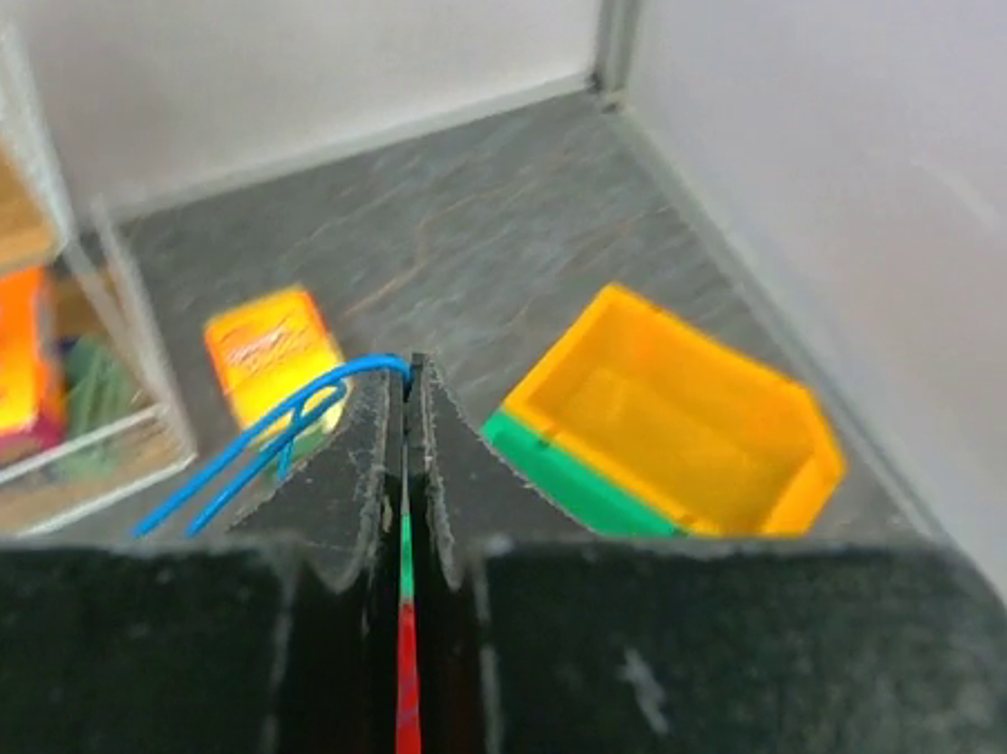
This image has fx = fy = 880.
After a pan to centre the yellow bin at [706, 435] that stops halfway, on which side of centre does the yellow bin at [706, 435] remain, left or right? Answer in JSON.
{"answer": "right"}
Does the part of the yellow bin at [706, 435] lie within pixel columns 0 to width / 2? Answer in JSON.
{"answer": "no"}
